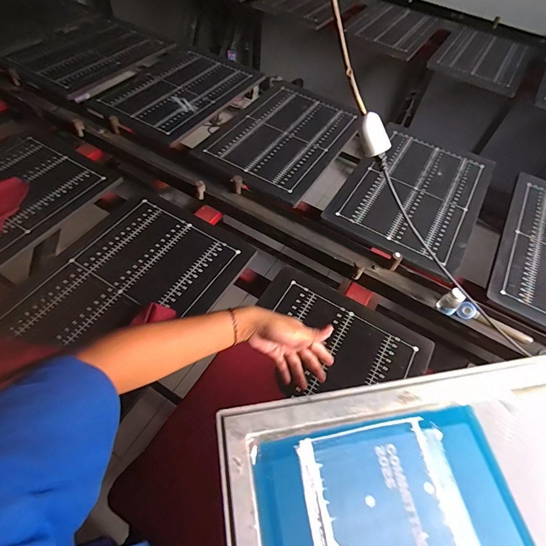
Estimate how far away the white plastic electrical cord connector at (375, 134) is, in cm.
57.4
